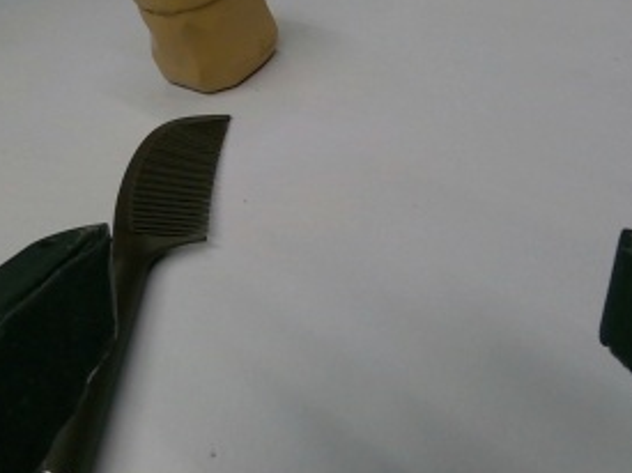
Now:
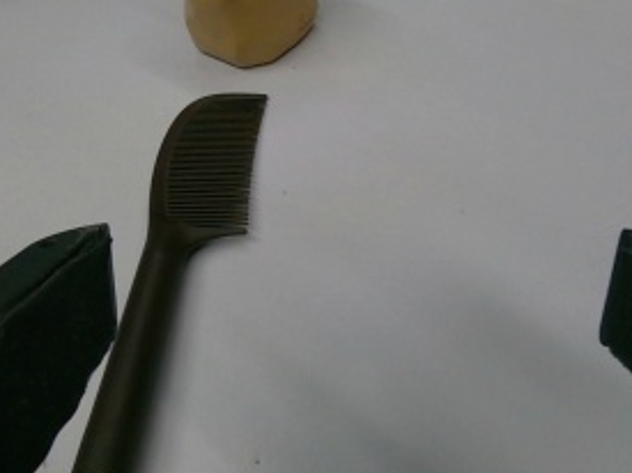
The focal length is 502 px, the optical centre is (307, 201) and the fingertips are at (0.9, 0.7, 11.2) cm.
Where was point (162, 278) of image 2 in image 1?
[125, 285]
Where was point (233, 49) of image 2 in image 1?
[196, 75]
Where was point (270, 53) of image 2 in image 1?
[233, 78]
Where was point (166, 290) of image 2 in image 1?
[129, 296]
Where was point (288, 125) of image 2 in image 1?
[251, 141]
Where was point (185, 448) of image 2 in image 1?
[142, 445]
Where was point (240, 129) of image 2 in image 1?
[204, 147]
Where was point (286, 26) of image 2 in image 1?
[246, 51]
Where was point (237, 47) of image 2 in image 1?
[200, 73]
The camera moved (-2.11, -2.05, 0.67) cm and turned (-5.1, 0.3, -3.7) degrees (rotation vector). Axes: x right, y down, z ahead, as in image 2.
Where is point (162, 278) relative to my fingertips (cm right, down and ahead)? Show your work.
Match in image 1: (125, 285)
Lens distortion: small
Without the rotation = (125, 285) rotated by (5.1, -0.3, 3.7) degrees = (120, 228)
Parallax in y = 228 - 278 = -50 px
Pixels from centre = 228 - 201 = 27 px
Depth = (focal length * move down - pixels from centre * move ahead) / parallax = (502 * (-2.05) - 27 * 0.67) / (-50) = (-1029.1 - 18.09) / (-50) = -1047.19 / (-50) = 20.9 cm
Right of the camera = (x - centre x) * depth / focal length = (162 - 307) * 20.9 / 502 = -6.0 cm
Down from the camera = (y - centre y) * depth / focal length = (278 - 201) * 20.9 / 502 = 3.2 cm
From the fingertips = (right, down, depth) - fingertips = (-6.0, 3.2, 20.9) - (0.9, 0.7, 11.2) = (-6.9, 2.5, 9.7) cm
Is that point where the fingertips would close? no
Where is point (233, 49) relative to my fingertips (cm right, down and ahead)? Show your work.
Match in image 1: (196, 75)
Lens distortion: small
Without the rotation = (196, 75) rotated by (5.1, -0.3, 3.7) degrees = (200, 19)
Parallax in x = 200 - 233 = -33 px
Pixels from centre = 200 - 307 = -107 px
Depth = (focal length * move right - pixels from centre * move ahead) / parallax = (502 * (-2.11) - (-107) * 0.67) / (-33) = (-1059.22 - (-71.69)) / (-33) = -987.53 / (-33) = 29.9 cm
Right of the camera = (x - centre x) * depth / focal length = (233 - 307) * 29.9 / 502 = -4.4 cm
Down from the camera = (y - centre y) * depth / focal length = (49 - 201) * 29.9 / 502 = -9.1 cm
From the fingertips = (right, down, depth) - fingertips = (-4.4, -9.1, 29.9) - (0.9, 0.7, 11.2) = (-5.3, -9.8, 18.7) cm
Is that point where the fingertips would close? no
